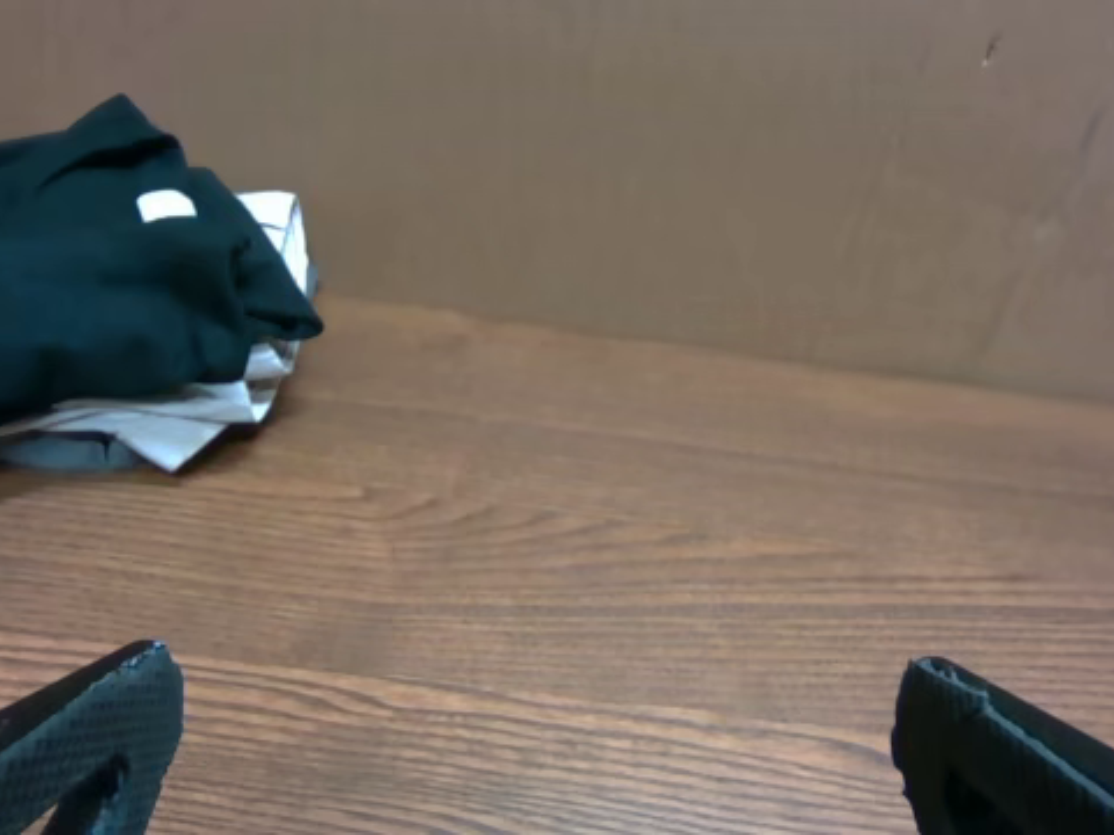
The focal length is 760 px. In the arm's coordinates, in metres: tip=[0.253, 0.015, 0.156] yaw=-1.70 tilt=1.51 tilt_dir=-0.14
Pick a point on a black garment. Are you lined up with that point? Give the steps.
Black garment: at (1, 300)
Where the gripper would land if it went straight down: below the image
Error right in the image ≈ -0.226 m
Error up in the image ≈ 0.243 m
Image right, in the arm's axes = (cos(yaw), sin(yaw)) = (cos(-1.70), sin(-1.70)) = (-0.129, -0.992)
Image up, in the arm's axes = (-sin(yaw), cos(yaw)) = (0.992, -0.129)
Move = error right × image right + error up × image up = -0.226 × (-0.129, -0.992) + 0.243 × (0.992, -0.129) = (0.270, 0.193) m
New position = tip + move = (0.253, 0.015) + (0.270, 0.193) = (0.523, 0.208) m
Distance to move = √(0.270² + 0.193²) = 0.332 m
Lined up (within 0.02 m)? 0.332 ≥ 0.02, so no
